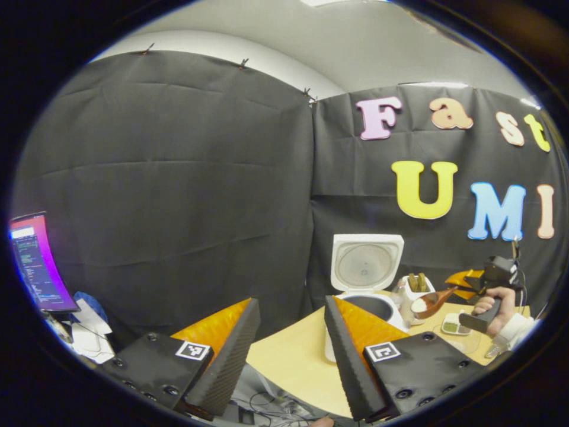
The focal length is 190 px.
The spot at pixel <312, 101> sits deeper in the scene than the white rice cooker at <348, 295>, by sixty-eight centimetres.
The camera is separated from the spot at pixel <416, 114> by seventy-five centimetres.
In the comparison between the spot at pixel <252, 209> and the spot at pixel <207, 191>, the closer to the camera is the spot at pixel <207, 191>.
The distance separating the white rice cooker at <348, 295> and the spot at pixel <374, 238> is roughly twenty-eight centimetres.
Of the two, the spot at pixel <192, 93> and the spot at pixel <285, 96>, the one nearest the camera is the spot at pixel <192, 93>.
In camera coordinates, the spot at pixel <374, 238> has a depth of sixty-one centimetres.
